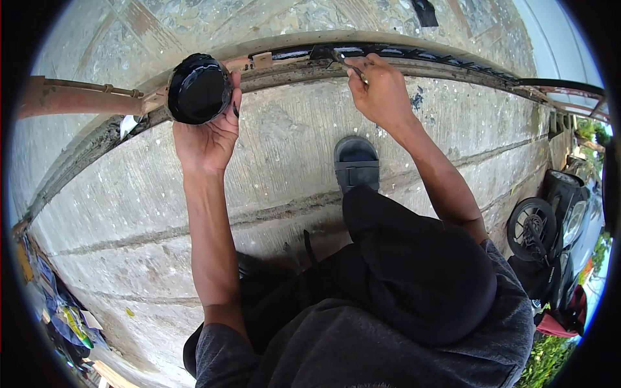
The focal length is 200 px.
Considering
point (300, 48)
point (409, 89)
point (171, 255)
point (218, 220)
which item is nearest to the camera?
point (218, 220)

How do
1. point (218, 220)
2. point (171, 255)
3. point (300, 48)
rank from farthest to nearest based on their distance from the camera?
point (171, 255)
point (300, 48)
point (218, 220)

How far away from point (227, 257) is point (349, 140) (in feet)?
1.150

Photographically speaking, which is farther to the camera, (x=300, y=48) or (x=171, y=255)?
(x=171, y=255)

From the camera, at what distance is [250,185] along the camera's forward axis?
47.3cm

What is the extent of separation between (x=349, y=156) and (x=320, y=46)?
25.6 centimetres

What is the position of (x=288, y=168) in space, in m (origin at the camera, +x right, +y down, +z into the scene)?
(-0.061, -0.046, 0.476)

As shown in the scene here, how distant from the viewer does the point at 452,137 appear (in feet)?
1.778

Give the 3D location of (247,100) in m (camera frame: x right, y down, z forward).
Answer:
(-0.145, -0.191, 0.392)

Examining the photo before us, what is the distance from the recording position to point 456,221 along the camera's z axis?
0.249 metres

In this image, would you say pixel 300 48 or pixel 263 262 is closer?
pixel 300 48

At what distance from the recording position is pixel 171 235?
0.480 m

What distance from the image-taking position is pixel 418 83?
17.70 inches

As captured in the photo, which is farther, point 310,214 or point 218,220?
point 310,214

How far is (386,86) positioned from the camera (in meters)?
0.219

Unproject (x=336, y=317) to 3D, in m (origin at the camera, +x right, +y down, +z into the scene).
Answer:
(0.031, 0.180, 0.231)

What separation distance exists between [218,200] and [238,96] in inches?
5.23

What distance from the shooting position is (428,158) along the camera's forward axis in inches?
10.11

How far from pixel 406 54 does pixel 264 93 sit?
363mm

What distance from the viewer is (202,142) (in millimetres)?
211

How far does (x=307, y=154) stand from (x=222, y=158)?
26.9 cm

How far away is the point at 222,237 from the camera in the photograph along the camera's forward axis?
0.252m

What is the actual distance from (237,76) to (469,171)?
33.15 inches
